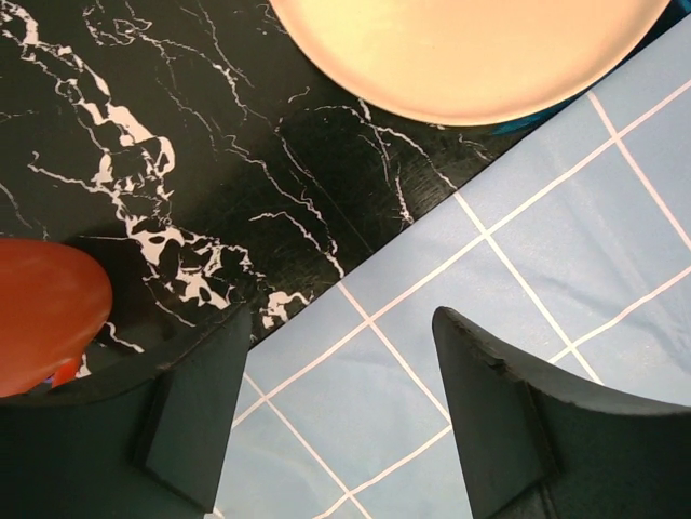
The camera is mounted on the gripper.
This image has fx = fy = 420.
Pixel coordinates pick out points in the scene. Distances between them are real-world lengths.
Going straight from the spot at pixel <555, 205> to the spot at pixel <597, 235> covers 2.8 cm.
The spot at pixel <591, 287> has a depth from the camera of 23.1 cm.
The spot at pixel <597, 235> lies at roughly 22.7 cm from the camera.
